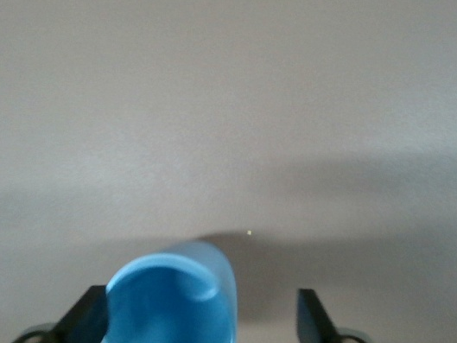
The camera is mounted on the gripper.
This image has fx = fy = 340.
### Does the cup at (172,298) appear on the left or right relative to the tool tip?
Left, no doubt.

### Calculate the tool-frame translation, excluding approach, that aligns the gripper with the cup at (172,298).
Move the gripper 32mm to the left and 42mm down.

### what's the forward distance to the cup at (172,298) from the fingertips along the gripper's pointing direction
Approximately 104mm.

